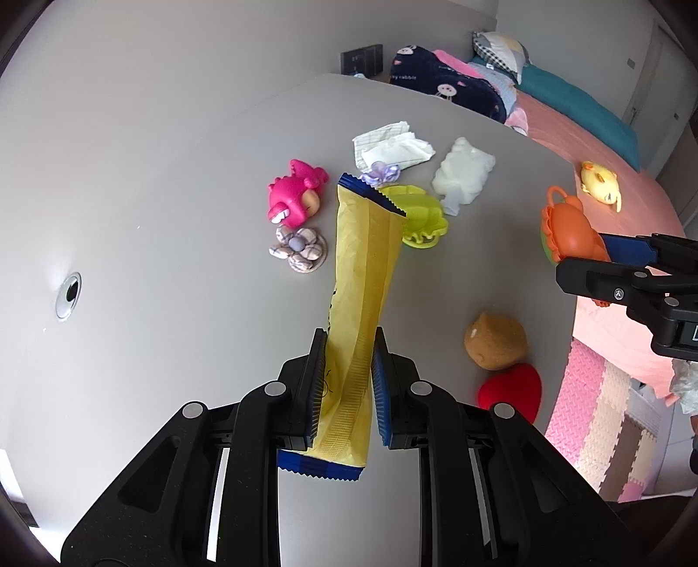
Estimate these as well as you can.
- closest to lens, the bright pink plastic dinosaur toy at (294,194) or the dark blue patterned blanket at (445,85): the bright pink plastic dinosaur toy
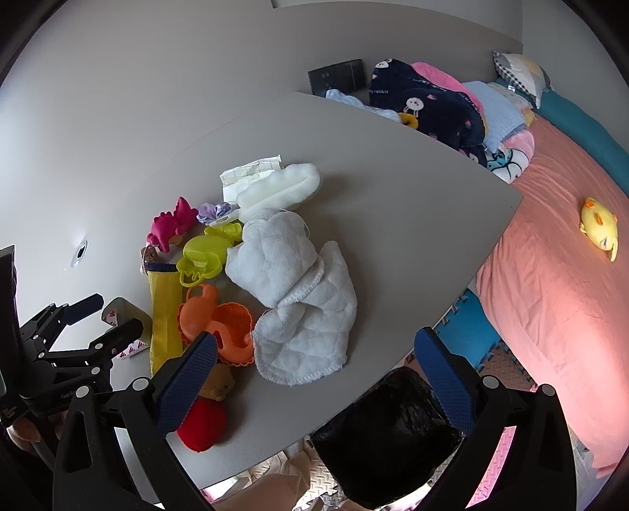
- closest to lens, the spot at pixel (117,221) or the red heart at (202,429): the red heart at (202,429)
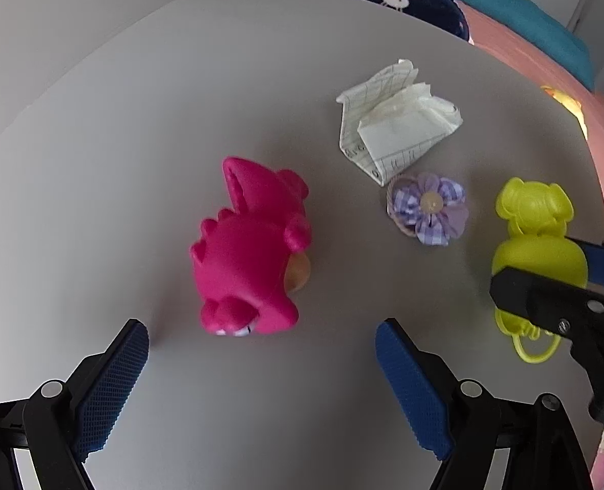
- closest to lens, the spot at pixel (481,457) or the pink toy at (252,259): the spot at pixel (481,457)
